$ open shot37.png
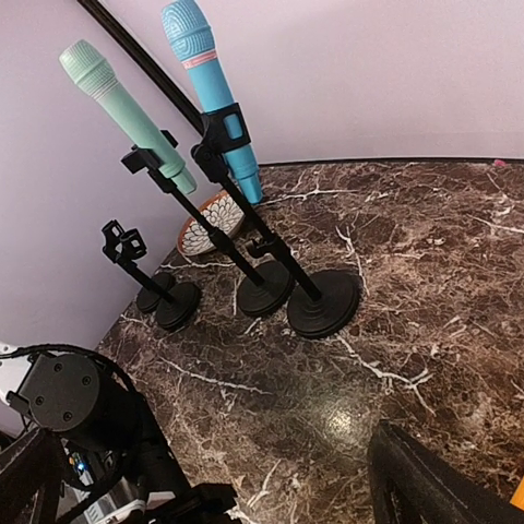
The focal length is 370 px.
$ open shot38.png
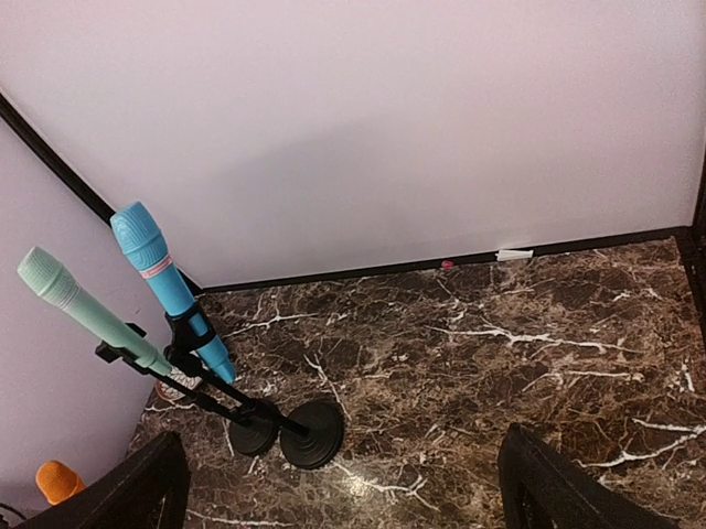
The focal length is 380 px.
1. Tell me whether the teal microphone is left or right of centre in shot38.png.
Left.
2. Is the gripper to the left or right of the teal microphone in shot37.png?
Right.
